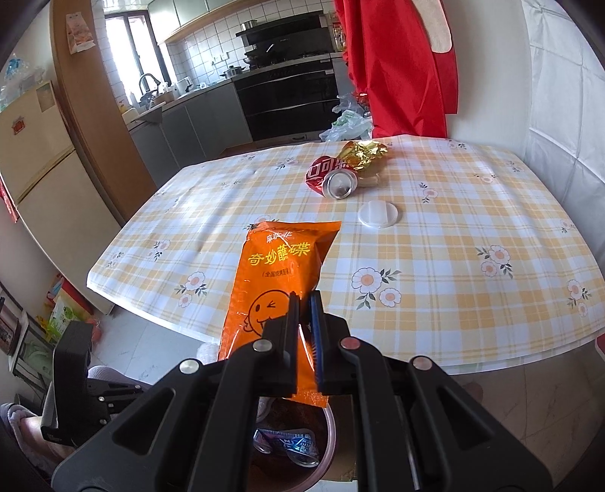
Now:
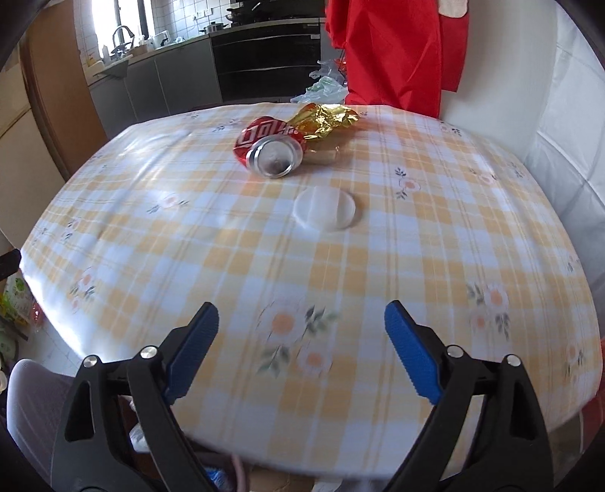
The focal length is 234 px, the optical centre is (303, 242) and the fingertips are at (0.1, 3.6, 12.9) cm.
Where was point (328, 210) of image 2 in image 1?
[381, 215]
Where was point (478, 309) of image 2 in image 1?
[486, 261]
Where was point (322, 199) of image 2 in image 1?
[376, 209]
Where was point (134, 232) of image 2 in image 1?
[237, 243]
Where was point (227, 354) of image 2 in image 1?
[335, 302]
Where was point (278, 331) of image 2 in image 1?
[365, 285]
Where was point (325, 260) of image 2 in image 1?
[385, 243]
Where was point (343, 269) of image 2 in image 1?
[397, 247]
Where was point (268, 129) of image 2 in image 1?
[328, 165]
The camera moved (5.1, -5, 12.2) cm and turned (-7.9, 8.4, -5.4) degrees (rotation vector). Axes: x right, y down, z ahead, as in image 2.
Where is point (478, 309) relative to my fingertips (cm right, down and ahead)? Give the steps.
Match in image 1: (486, 261)
Lens distortion: significant, but it mostly cancels in the depth
With the camera's turn undone = (486, 261) rotated by (7.9, -8.4, 5.4) degrees = (434, 242)
Disparity in y = 242 - 309 = -67 px
Pixels from centre = 242 - 242 = 0 px
Depth = (focal length × move down - pixels from centre × move ahead) / disparity = (234 × (-5) - 0 × 12.2) / (-67) = (-1170 - 0) / (-67) = -1170 / (-67) = 17.5 cm
Right of the camera ≈ 17.2 cm
Down from the camera ≈ 6.6 cm
Offset = (right, down, depth) - fingertips = (17.2, 6.6, 17.5) - (0.1, 3.6, 12.9) = (17.1, 3.0, 4.6) cm
Between the fingers? no
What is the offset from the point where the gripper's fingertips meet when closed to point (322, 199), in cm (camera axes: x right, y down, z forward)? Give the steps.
Match in image 1: (376, 209)
Lens distortion: too large to triangulate
Depth by eye ≈ 25.4 cm
Right of the camera = (x - centre x) × depth / focal length = (322 - 303) × 25.4 / 234 = 2.1 cm
Down from the camera = (y - centre y) × depth / focal length = (199 - 242) × 25.4 / 234 = -4.7 cm
Offset = (right, down, depth) - fingertips = (2.1, -4.7, 25.4) - (0.1, 3.6, 12.9) = (2.0, -8.3, 12.5) cm
Between the fingers? no
